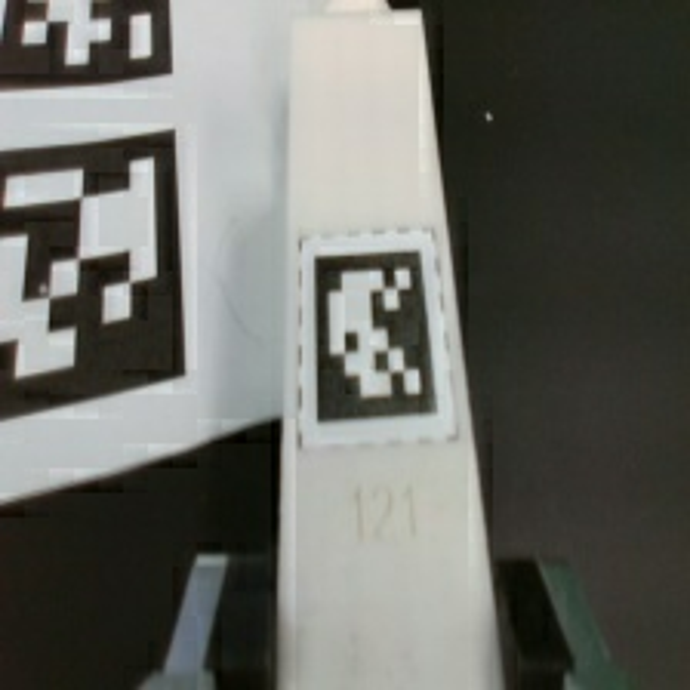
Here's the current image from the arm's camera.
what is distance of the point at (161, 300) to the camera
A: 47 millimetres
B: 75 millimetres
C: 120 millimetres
C
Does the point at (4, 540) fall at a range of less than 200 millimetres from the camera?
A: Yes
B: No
A
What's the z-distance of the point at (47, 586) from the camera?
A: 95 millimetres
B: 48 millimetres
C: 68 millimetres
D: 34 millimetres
A
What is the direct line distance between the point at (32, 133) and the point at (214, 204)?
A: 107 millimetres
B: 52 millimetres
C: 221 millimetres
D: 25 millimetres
B
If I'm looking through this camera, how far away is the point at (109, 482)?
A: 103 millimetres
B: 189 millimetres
A
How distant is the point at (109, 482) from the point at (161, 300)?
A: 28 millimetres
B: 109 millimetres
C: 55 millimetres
A
